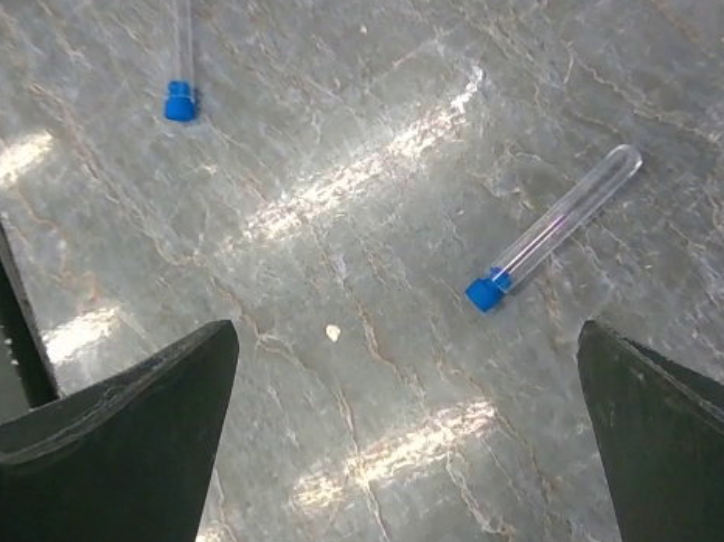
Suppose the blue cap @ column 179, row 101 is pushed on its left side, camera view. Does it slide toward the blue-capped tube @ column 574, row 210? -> yes
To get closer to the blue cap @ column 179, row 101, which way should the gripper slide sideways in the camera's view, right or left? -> left
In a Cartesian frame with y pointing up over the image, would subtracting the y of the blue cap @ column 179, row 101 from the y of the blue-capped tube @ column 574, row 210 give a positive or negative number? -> negative
